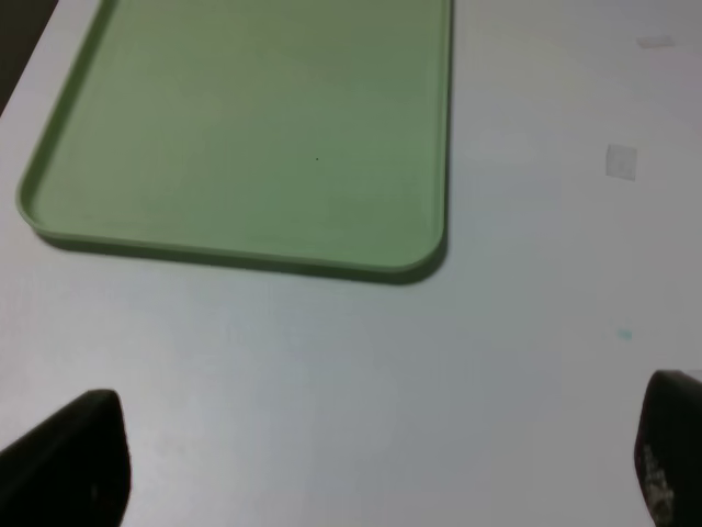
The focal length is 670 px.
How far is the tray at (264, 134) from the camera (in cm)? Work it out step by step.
Actual size ≈ 26.5 cm
Edges: (44, 132), (446, 141)
Apparent size = √((446 - 44)² + (141 - 132)²) = 402 px
Depth = focal length × actual size / apparent size = 670 × 26.5 / 402 = 44.2 cm
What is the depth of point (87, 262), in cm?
39.7
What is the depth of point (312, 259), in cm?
40.0
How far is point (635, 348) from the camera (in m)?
0.387
